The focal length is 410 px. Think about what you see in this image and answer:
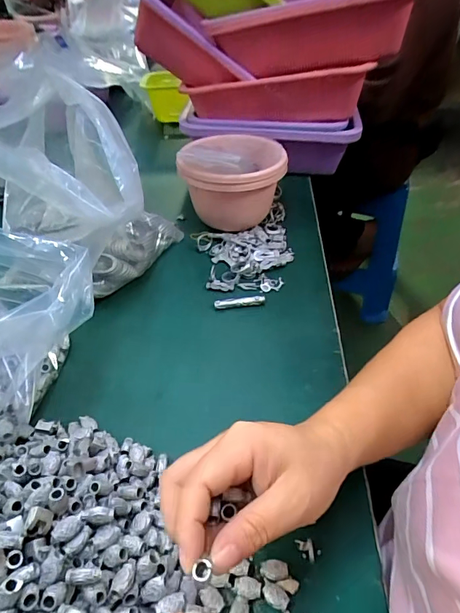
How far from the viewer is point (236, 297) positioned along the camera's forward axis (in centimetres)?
49.5

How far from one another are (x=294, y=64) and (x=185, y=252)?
0.925 ft

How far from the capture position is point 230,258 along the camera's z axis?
539mm

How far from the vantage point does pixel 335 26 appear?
1.585ft

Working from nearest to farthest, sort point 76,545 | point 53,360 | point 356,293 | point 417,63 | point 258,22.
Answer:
point 76,545 < point 53,360 < point 258,22 < point 417,63 < point 356,293

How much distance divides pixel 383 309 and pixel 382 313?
1.7 centimetres

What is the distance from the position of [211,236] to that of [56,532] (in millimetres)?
403

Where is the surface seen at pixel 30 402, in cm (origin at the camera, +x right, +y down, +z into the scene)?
(-18.3, 8.8, 37.3)

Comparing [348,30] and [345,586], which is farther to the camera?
[348,30]

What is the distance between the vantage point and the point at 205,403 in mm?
411

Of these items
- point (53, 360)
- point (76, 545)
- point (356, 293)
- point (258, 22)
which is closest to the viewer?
point (76, 545)

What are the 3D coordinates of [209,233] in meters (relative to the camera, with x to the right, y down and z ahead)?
(-0.028, -0.103, 0.574)

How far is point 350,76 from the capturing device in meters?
0.541

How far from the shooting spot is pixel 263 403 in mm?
412

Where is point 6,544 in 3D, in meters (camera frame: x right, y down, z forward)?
(-0.135, 0.144, 0.246)

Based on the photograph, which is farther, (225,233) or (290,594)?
(225,233)

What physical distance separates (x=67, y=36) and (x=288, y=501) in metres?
1.105

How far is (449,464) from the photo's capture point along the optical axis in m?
0.233

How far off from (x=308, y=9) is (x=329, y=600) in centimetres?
58.0

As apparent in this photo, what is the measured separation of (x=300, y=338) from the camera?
0.456 meters

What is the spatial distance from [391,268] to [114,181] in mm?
1116

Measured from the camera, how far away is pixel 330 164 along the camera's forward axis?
0.663m

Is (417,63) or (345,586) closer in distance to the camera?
(345,586)
